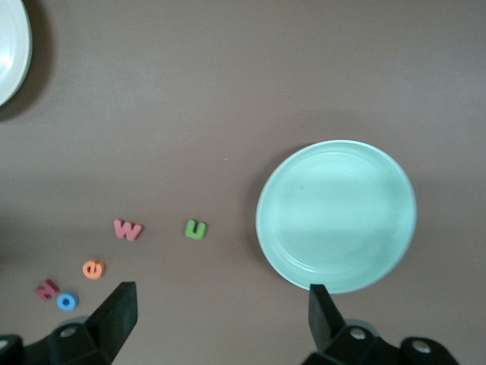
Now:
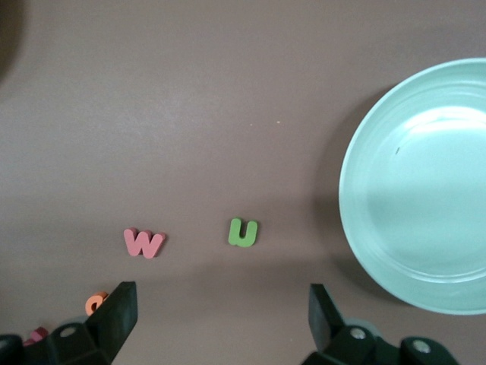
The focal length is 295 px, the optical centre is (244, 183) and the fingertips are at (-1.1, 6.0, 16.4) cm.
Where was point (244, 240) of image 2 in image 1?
[195, 235]
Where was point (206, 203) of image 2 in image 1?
[172, 207]
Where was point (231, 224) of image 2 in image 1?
[187, 223]
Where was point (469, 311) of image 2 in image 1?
[339, 290]
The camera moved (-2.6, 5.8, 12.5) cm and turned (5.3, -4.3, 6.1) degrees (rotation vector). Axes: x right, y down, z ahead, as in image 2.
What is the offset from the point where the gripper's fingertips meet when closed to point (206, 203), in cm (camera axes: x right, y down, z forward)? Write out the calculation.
Same point in image 1: (172, 207)
Lens distortion: small
Without the rotation = (172, 207) rotated by (-5.3, 4.3, -6.1) degrees = (199, 241)
Parallax in y = 241 - 203 = 38 px
Pixels from centre = 241 - 183 = 58 px
Depth = (focal length · move down - pixels from centre · move ahead) / parallax = (295 · 5.8 - 58 · 12.5) / 38 = (1711 - 725) / 38 = 986 / 38 = 25.9 cm
Right of the camera = (x - centre x) · depth / focal length = (206 - 244) · 25.9 / 295 = -3.3 cm
Down from the camera = (y - centre y) · depth / focal length = (203 - 183) · 25.9 / 295 = 1.8 cm
From the fingertips = (right, down, depth) - fingertips = (-3.3, 1.8, 25.9) - (-1.1, 6.0, 16.4) = (-2.2, -4.2, 9.5) cm
Would the fingertips close on that exact spot? no
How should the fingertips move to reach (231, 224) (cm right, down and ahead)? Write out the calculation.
Same point in image 1: (187, 223)
Lens distortion: small
Without the rotation = (187, 223) rotated by (-5.3, 4.3, -6.1) degrees = (215, 255)
Parallax in y = 255 - 224 = 31 px
Pixels from centre = 255 - 183 = 72 px
Depth = (focal length · move down - pixels from centre · move ahead) / parallax = (295 · 5.8 - 72 · 12.5) / 31 = (1711 - 900) / 31 = 811 / 31 = 26.2 cm
Right of the camera = (x - centre x) · depth / focal length = (231 - 244) · 26.2 / 295 = -1.2 cm
Down from the camera = (y - centre y) · depth / focal length = (224 - 183) · 26.2 / 295 = 3.6 cm
From the fingertips = (right, down, depth) - fingertips = (-1.2, 3.6, 26.2) - (-1.1, 6.0, 16.4) = (-0.1, -2.4, 9.8) cm
Would the fingertips close on that exact spot? no
